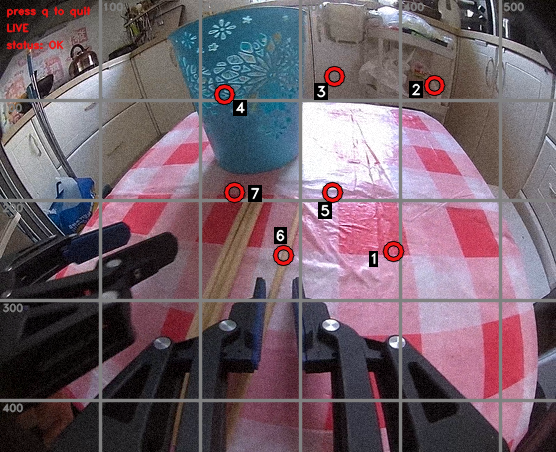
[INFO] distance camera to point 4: 14 centimetres
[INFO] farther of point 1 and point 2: point 2
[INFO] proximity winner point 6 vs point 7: point 6
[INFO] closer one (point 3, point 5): point 5
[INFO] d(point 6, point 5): 8 centimetres
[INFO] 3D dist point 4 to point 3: 103 centimetres
